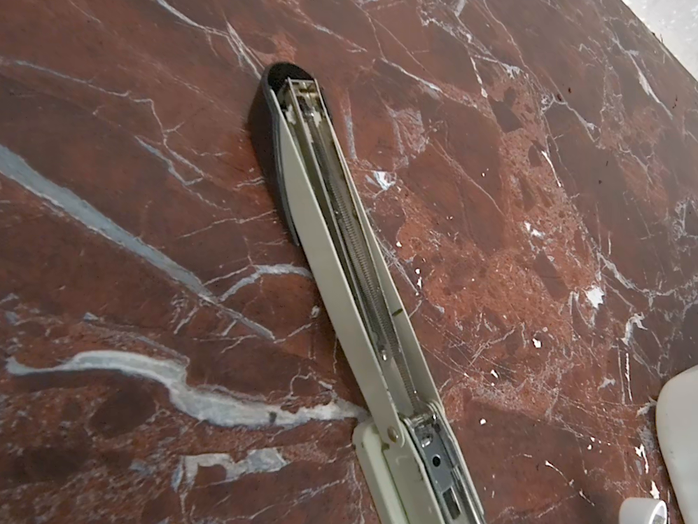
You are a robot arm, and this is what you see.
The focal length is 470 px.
Which sits in front relative to the camera, the point at column 138, row 349 or the point at column 189, row 54? Tell me briefly. Answer: I'd say the point at column 138, row 349.
I'd like to know which is nearer the camera: the point at column 464, row 406 or the point at column 426, row 381. Tell me briefly. Answer: The nearer one is the point at column 426, row 381.
Determine the additional camera distance of the point at column 508, row 242 over the point at column 130, row 411. Tell me briefly. Answer: Around 11.8 centimetres, I think.
What distance is there between the point at column 138, row 349 and the point at column 464, row 406? Tell me briefly. Answer: They're about 14.1 centimetres apart.
What is the distance between the camera and the point at column 335, row 21? Tell me briefly. Answer: I'd say 26.6 centimetres.
